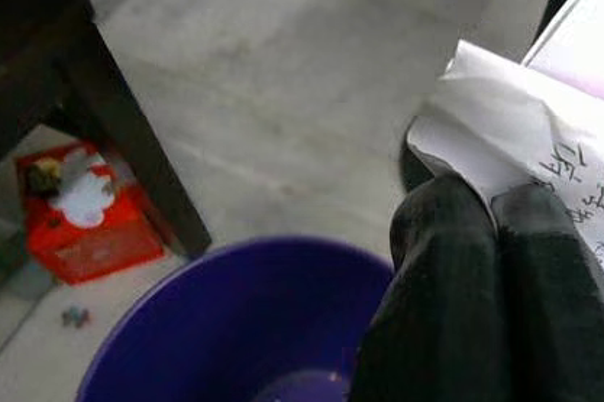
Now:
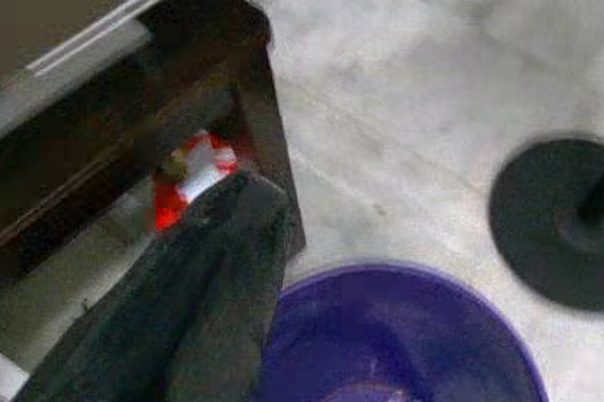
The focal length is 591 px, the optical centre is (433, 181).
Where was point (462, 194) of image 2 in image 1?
[370, 161]
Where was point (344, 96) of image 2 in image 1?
[233, 79]
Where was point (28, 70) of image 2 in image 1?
out of view
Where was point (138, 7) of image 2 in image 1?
out of view
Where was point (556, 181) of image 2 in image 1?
hidden
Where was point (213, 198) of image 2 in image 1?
on the gripper
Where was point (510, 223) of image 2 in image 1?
[424, 183]
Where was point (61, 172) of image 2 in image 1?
out of view
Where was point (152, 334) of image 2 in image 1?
on the gripper
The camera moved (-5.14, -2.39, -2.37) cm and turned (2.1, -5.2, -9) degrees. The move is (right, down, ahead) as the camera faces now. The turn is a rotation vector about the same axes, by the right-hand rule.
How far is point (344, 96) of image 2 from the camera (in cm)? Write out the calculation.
Same point in image 1: (233, 79)
Lens distortion: small
Without the rotation = (233, 79) rotated by (-2.1, 5.2, 9) degrees = (308, 78)
Shift in x = 308 - 344 = -36 px
Pixels from centre = 308 - 433 = -125 px
Depth = (focal length * move right - pixels from centre * move ahead) / shift = (591 * (-5.14) - (-125) * (-2.37)) / (-36) = (-3037.74 - 296.25) / (-36) = -3333.99 / (-36) = 92.6 cm
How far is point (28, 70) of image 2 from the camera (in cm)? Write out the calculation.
Same point in image 1: out of view, so can't triangulate
Depth by eye: about 27.4 cm
